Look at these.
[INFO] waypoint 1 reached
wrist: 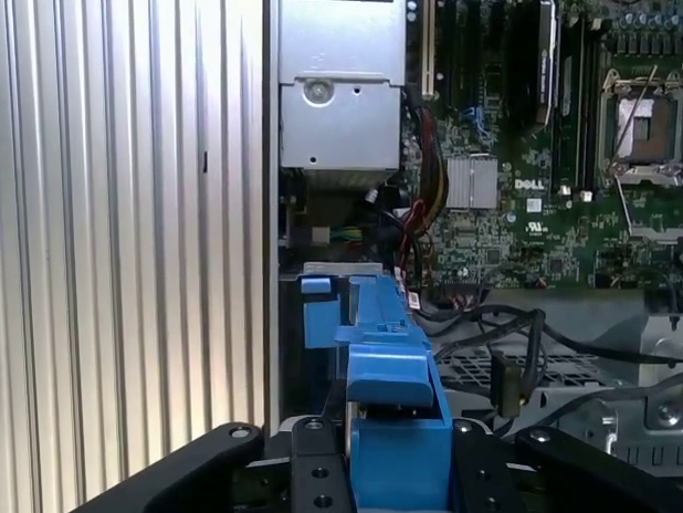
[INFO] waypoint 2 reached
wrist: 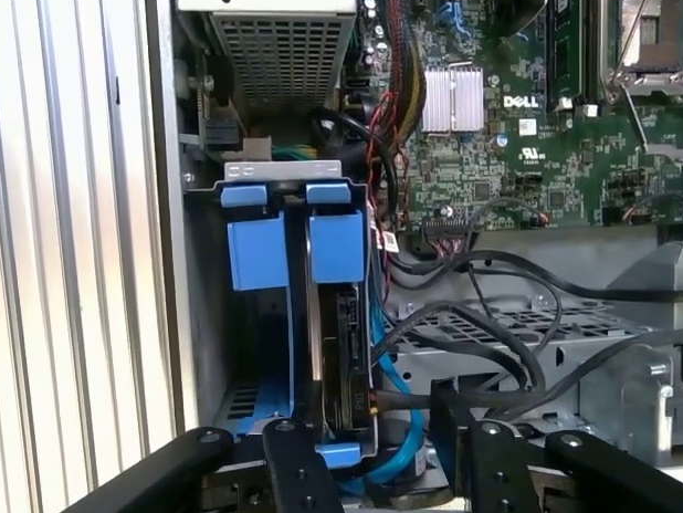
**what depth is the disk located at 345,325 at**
179 mm

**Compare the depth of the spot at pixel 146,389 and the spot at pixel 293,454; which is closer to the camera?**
the spot at pixel 293,454

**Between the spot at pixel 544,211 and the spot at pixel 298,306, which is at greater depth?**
the spot at pixel 544,211

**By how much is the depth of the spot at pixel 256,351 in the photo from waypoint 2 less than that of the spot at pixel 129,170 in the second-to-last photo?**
71 mm

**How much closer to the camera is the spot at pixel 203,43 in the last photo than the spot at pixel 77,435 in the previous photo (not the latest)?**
201 mm

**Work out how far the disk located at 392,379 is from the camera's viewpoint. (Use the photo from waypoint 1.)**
109 mm

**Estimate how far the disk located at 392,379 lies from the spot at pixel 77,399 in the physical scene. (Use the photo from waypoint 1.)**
379 mm

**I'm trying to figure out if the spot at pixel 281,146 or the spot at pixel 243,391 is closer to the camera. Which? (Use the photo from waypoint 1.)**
the spot at pixel 281,146

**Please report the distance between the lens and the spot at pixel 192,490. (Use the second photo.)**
96 mm

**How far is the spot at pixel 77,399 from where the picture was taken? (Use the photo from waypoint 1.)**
381 mm

